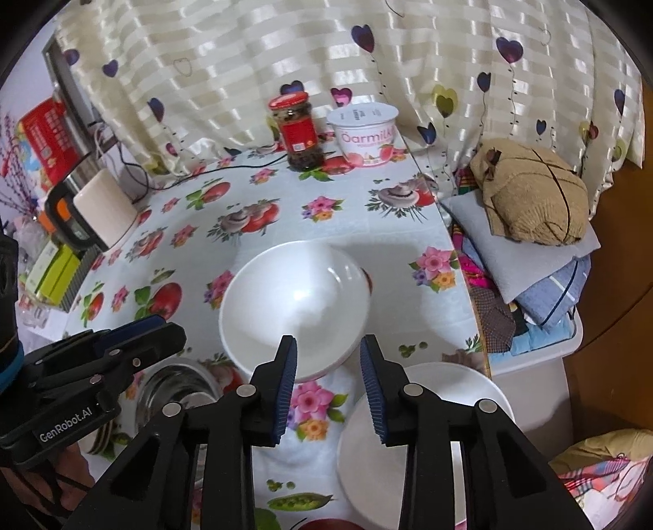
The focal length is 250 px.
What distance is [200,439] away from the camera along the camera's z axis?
0.061 metres

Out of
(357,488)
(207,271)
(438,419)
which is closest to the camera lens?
(438,419)

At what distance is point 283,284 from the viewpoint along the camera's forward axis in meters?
0.202

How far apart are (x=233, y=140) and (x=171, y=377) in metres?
0.497

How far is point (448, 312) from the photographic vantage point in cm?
21.0

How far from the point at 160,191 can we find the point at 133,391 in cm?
54.3

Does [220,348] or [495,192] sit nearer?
[220,348]

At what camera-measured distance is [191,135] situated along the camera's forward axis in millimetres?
438

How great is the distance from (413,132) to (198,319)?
0.476 metres

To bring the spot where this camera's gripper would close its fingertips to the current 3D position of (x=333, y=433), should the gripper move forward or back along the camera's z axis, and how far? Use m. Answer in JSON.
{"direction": "forward", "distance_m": 0.045}

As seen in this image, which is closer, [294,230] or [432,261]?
[432,261]

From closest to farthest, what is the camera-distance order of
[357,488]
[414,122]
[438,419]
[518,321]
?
[438,419]
[357,488]
[414,122]
[518,321]

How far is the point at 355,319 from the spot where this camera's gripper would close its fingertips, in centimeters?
3.7

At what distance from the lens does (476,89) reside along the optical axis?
1.014ft

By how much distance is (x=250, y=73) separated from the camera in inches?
14.06

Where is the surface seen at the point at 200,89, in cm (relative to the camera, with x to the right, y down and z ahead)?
(-25.2, -37.8, 35.1)

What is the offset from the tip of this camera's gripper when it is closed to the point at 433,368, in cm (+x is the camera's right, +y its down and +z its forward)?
(6.4, 1.9, 0.6)

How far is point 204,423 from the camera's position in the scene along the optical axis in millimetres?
61

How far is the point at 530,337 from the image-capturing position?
424 mm

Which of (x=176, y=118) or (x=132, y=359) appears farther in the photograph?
(x=176, y=118)

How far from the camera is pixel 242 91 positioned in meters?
0.386

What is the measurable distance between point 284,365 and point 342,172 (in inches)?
14.03

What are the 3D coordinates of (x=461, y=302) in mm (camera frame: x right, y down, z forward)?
(126, 24, 209)

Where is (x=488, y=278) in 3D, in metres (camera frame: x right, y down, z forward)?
(0.351, 0.002, 0.460)

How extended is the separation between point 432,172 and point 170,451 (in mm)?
586

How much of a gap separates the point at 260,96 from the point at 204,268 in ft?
1.202

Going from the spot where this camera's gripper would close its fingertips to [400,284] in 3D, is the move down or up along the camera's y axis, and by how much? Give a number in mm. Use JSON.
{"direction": "up", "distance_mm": 29}
